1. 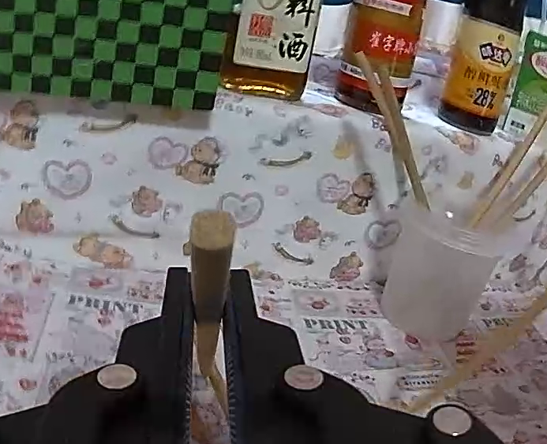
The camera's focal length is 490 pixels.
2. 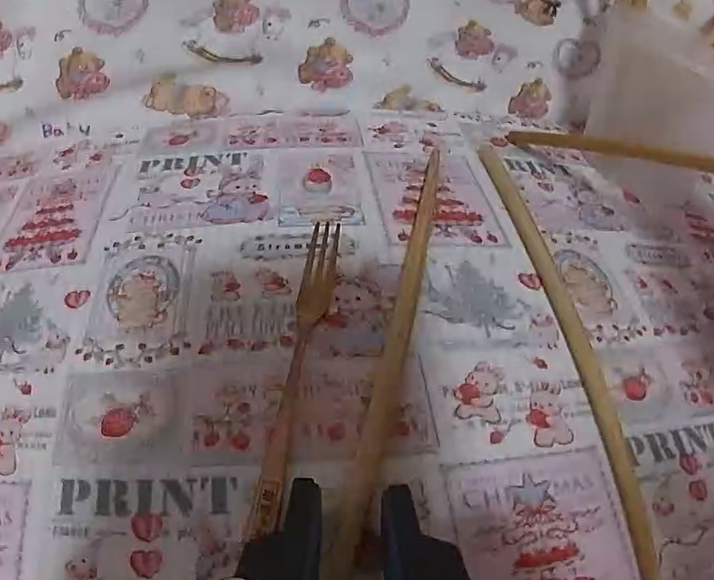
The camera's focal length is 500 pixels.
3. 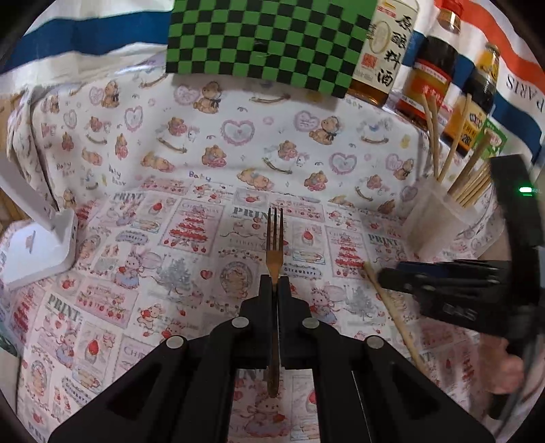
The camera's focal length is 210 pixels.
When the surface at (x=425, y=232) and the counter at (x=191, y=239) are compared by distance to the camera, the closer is the counter at (x=191, y=239).
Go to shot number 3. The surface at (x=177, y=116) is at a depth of 18.9 cm.
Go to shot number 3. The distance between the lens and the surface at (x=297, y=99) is 18.2 cm.
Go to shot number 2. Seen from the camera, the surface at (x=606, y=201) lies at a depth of 24.4 cm.
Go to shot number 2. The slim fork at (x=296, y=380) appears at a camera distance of 15.0 cm.
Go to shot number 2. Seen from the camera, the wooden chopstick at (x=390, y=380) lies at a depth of 15.3 cm.
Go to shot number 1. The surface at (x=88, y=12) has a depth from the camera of 25.2 cm.
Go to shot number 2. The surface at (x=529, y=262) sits 20.0 cm from the camera.
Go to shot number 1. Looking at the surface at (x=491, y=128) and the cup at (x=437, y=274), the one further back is the surface at (x=491, y=128).
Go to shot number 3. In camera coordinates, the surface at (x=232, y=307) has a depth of 15.7 cm.
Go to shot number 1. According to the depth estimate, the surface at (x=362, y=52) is 34.7 cm from the camera.
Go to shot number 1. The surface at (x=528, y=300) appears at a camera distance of 45.5 cm.
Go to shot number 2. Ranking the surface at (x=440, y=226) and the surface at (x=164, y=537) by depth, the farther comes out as the surface at (x=440, y=226).
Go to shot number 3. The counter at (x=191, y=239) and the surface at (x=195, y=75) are 16.6 cm apart.
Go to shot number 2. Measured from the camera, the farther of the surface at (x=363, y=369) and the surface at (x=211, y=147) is the surface at (x=211, y=147).
